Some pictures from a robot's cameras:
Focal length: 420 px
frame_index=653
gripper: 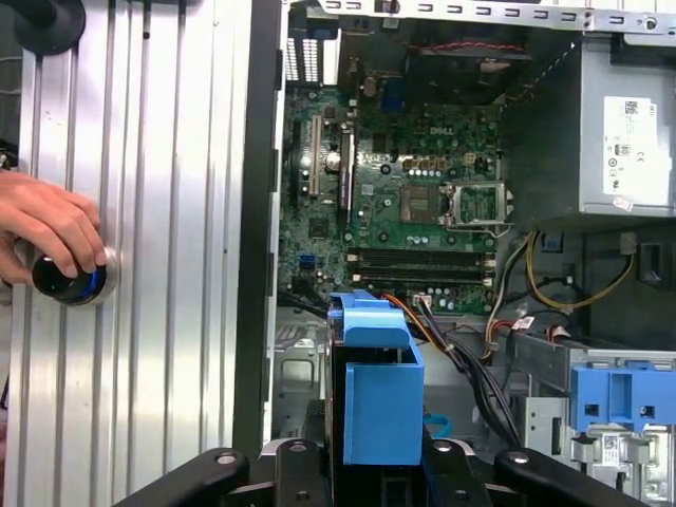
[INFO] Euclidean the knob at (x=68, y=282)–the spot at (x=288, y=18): 32.7 cm
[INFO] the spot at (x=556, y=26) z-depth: 31.5 cm
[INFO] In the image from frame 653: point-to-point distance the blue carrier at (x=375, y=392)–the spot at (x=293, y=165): 37.6 cm
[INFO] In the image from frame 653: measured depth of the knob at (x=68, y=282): 41.7 cm
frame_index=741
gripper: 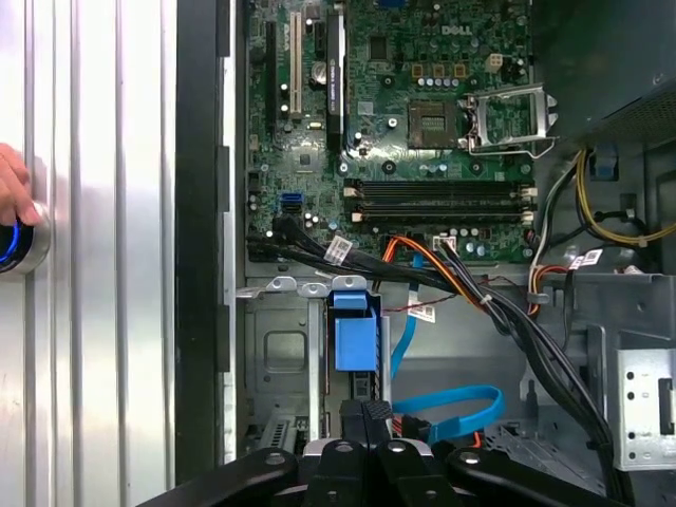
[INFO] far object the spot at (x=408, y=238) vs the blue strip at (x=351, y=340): The spot at (x=408, y=238)
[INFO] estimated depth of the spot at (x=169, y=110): 37.4 cm
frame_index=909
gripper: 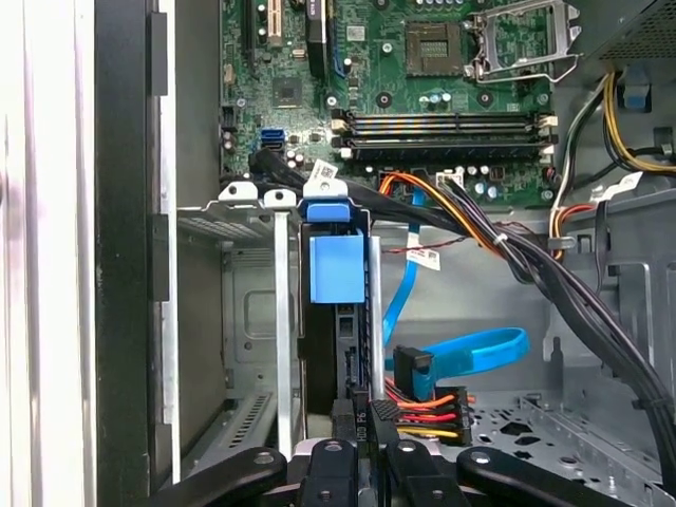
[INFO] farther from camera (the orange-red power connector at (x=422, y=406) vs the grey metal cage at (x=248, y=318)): The grey metal cage
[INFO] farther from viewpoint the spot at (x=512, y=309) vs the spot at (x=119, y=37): The spot at (x=512, y=309)
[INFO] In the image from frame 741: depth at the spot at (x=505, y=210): 34.7 cm
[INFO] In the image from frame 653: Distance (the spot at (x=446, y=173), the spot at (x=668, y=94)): 19.9 cm
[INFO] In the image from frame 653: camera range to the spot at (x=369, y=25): 33.1 cm
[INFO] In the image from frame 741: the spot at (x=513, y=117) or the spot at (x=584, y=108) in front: The spot at (x=584, y=108)
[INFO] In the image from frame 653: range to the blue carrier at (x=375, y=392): 10.9 cm
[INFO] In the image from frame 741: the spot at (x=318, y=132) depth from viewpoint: 35.6 cm
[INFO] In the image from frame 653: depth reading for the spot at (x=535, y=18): 31.3 cm
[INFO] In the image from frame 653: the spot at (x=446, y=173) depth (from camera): 46.4 cm
